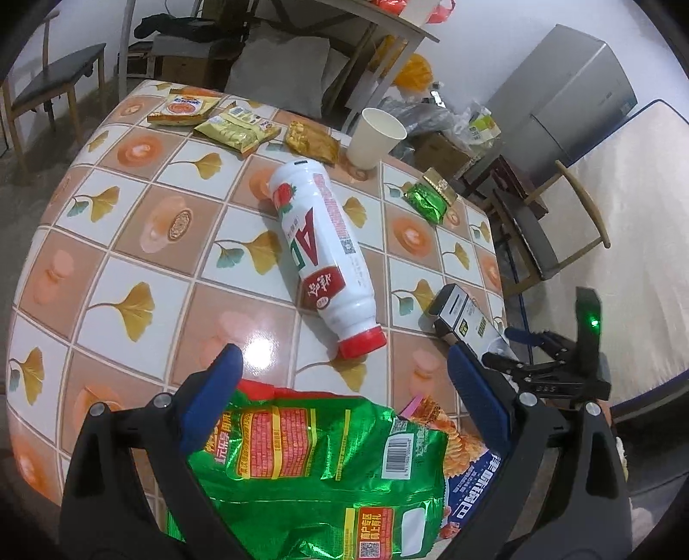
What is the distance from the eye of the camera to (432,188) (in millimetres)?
419

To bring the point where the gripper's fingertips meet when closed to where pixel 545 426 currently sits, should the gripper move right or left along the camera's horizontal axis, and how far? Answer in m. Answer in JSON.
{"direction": "right", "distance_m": 0.060}

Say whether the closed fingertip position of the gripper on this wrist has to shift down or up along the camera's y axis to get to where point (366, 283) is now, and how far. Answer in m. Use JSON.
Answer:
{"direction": "up", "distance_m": 0.027}

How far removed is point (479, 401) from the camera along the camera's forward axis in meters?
0.079

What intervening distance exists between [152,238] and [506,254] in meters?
1.838

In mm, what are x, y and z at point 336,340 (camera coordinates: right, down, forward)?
(-8, 63, 244)

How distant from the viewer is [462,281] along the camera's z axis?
1.236 ft

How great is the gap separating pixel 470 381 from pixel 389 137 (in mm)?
327

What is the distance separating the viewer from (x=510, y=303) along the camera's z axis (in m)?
1.289

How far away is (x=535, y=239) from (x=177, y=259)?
1.112 meters

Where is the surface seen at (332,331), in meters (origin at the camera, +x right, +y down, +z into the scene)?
(-0.011, 0.049, 0.223)

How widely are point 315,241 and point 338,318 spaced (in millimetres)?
67

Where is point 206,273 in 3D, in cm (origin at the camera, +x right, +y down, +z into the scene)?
(-12.7, -0.1, 21.7)

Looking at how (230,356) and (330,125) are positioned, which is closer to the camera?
(230,356)

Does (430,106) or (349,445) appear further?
(430,106)

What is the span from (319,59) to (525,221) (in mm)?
1211

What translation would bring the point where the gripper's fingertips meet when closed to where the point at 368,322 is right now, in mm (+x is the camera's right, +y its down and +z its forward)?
(19, 6, 85)

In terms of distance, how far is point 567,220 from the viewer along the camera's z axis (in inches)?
45.60

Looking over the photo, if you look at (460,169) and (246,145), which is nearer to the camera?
(246,145)

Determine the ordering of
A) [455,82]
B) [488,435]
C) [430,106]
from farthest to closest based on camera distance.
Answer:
[455,82], [430,106], [488,435]

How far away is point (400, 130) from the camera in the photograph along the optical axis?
1.149 feet

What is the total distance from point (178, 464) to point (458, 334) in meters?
0.291

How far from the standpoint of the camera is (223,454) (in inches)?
5.33

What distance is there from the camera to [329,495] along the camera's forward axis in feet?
0.512

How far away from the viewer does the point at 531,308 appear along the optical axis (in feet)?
4.150

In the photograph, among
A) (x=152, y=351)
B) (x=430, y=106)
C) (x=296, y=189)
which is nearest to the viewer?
(x=152, y=351)

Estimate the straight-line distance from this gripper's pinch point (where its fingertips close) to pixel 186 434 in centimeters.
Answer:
8.8
